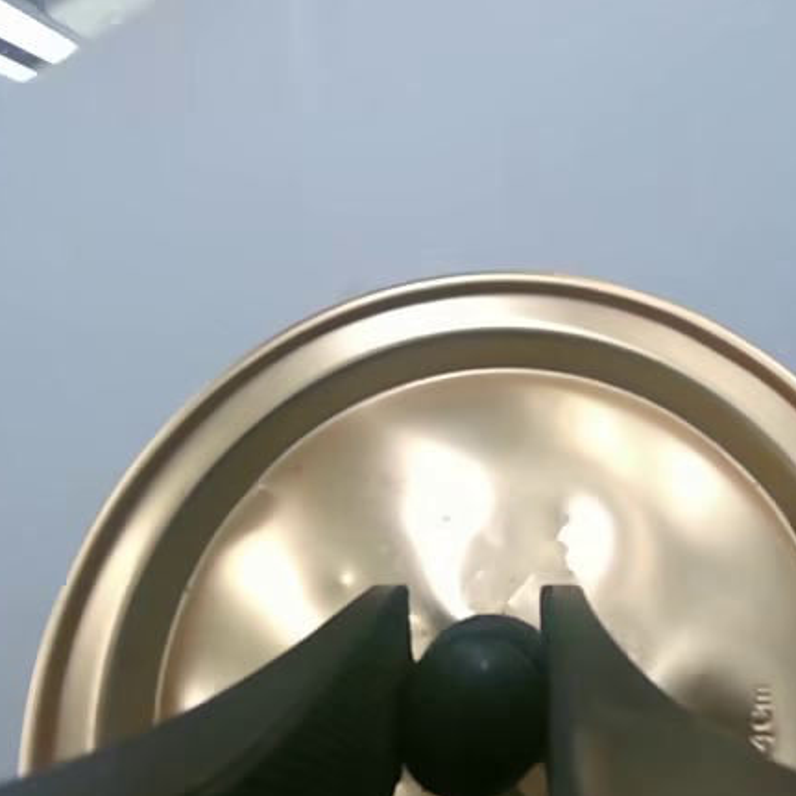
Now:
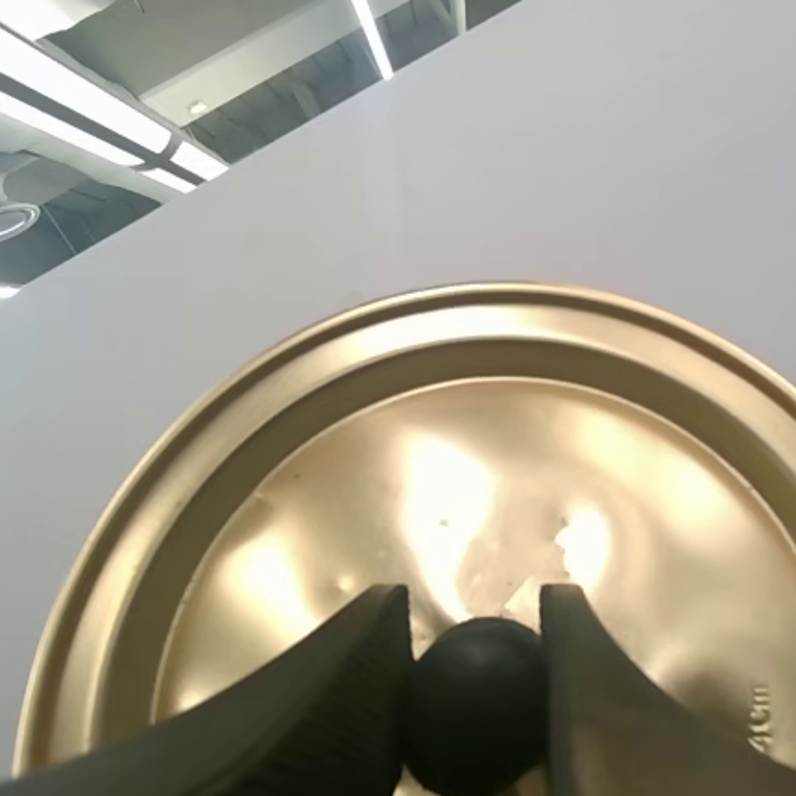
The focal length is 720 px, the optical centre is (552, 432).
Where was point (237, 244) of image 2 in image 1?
[109, 130]
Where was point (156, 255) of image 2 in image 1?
[13, 144]
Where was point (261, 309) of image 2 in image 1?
[141, 203]
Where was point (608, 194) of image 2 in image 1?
[532, 63]
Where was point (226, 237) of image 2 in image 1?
[95, 122]
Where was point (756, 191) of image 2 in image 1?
[698, 56]
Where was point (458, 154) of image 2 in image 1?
[362, 21]
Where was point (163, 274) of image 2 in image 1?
[23, 166]
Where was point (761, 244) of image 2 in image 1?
[704, 115]
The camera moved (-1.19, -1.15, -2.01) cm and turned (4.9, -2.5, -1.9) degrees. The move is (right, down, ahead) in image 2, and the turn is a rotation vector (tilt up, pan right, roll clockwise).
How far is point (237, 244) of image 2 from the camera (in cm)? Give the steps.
Same point in image 1: (109, 130)
Lens distortion: small
Corrected for the turn = (109, 130) rotated by (-4.9, 2.5, 1.9) degrees = (173, 193)
Shift in x = 173 - 237 = -64 px
Pixels from centre = 173 - 552 = -379 px
Depth = (focal length · move right - pixels from centre · move ahead) / shift = (720 · (-1.19) - (-379) · (-2.01)) / (-64) = (-856.8 - 761.79) / (-64) = -1618.59 / (-64) = 25.3 cm
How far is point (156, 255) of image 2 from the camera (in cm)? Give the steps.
Same point in image 1: (13, 144)
Lens distortion: small
Corrected for the turn = (13, 144) rotated by (-4.9, 2.5, 1.9) degrees = (84, 205)
Shift in x = 84 - 156 = -72 px
Pixels from centre = 84 - 552 = -468 px
Depth = (focal length · move right - pixels from centre · move ahead) / shift = (720 · (-1.19) - (-468) · (-2.01)) / (-72) = (-856.8 - 940.68) / (-72) = -1797.48 / (-72) = 25.0 cm
